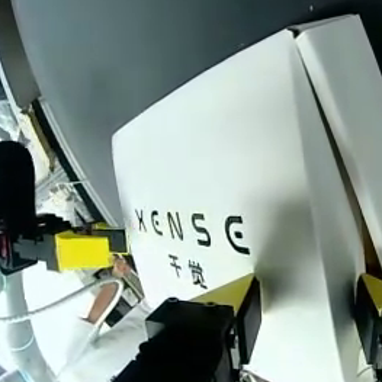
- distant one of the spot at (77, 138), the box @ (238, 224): the spot at (77, 138)
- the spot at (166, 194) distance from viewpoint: 17 cm
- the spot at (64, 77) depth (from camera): 44 cm
